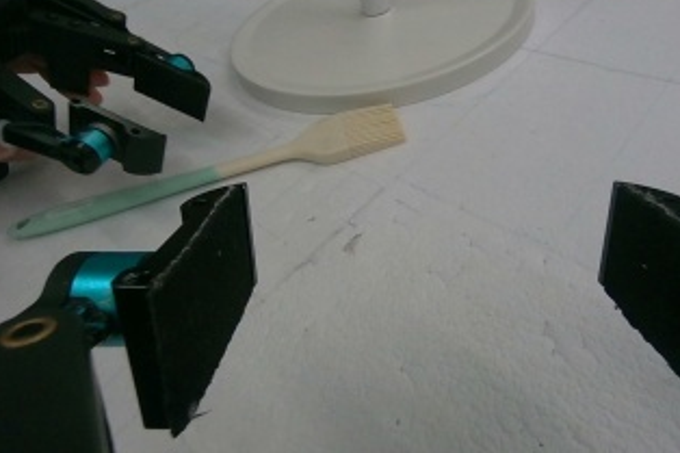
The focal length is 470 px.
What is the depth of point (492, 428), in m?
0.132
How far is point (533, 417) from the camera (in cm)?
13.2
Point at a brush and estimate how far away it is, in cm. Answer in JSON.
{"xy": [245, 163], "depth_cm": 23.8}
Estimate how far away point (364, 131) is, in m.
0.239
